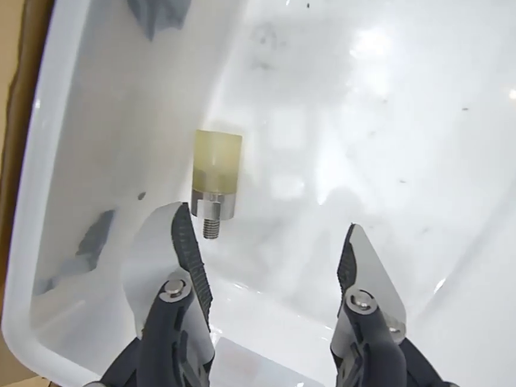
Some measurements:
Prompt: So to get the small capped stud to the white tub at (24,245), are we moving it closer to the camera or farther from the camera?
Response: closer

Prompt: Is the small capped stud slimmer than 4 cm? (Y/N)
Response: Y

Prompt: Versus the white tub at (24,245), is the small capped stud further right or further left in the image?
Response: right

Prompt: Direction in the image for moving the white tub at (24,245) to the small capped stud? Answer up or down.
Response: up

